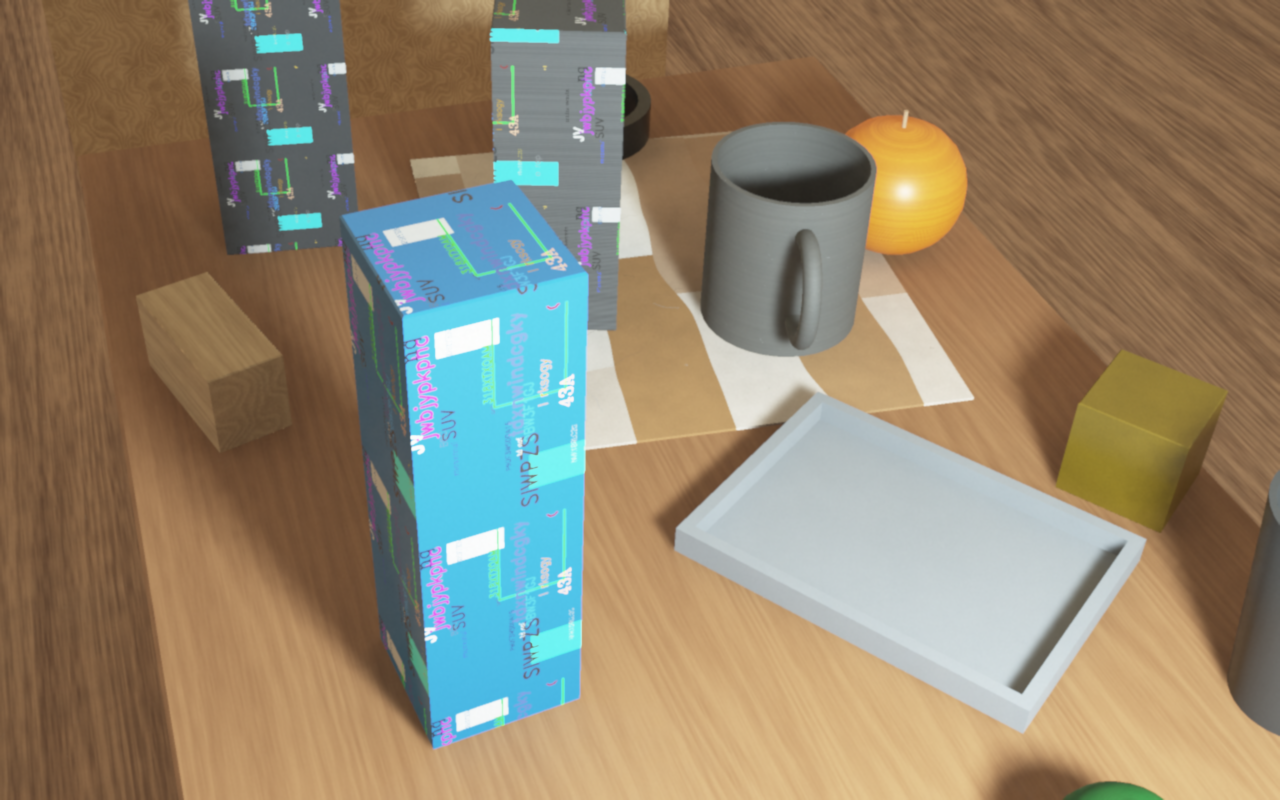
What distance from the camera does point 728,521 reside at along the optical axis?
736 mm

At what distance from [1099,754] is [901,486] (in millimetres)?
168

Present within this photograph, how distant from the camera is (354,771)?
622 millimetres

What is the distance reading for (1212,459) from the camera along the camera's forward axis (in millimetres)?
1865

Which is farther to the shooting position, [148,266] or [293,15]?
[148,266]

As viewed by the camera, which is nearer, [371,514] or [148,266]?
[371,514]

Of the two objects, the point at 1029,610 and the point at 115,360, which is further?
the point at 115,360

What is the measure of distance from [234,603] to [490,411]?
217 millimetres

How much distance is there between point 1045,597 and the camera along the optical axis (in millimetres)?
705

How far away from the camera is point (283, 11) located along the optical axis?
2.674ft

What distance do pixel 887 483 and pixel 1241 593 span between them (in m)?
0.169

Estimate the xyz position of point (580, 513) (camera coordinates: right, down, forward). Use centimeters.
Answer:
(-2.2, 4.3, 58.7)

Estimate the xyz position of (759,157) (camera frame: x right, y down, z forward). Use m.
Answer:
(0.066, -0.133, 0.857)

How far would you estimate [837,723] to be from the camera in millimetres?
650

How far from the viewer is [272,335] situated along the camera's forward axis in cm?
84.2

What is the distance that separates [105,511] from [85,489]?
0.047m

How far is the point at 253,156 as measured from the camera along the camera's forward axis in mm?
863
